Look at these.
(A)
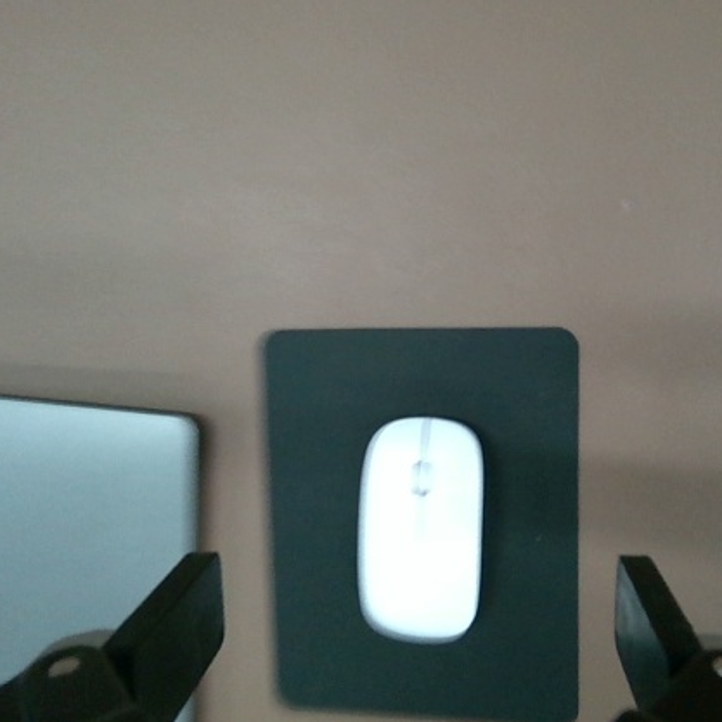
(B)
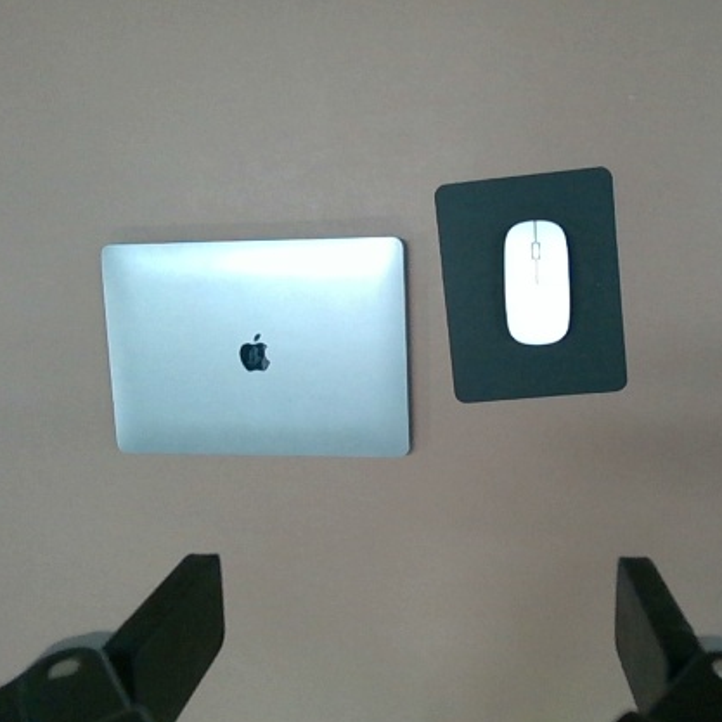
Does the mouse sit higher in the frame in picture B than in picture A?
Yes
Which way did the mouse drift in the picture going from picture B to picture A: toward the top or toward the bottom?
Toward the bottom
